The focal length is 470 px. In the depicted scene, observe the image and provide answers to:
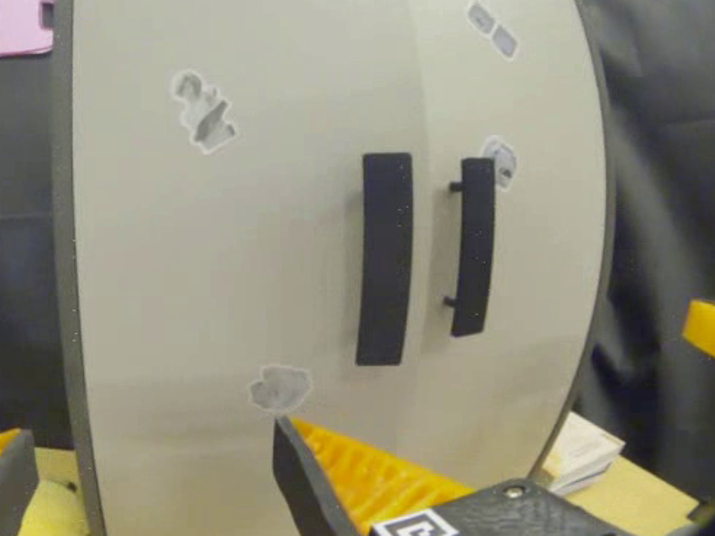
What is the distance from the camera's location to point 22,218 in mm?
711

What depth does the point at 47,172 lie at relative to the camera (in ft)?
2.376

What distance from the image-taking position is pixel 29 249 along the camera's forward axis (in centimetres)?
72.5

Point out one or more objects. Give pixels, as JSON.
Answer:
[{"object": "flat white box", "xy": [584, 453]}, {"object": "pale grey cabinet", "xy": [228, 250]}]

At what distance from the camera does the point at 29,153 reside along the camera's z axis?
0.702m

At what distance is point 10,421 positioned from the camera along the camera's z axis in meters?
0.753
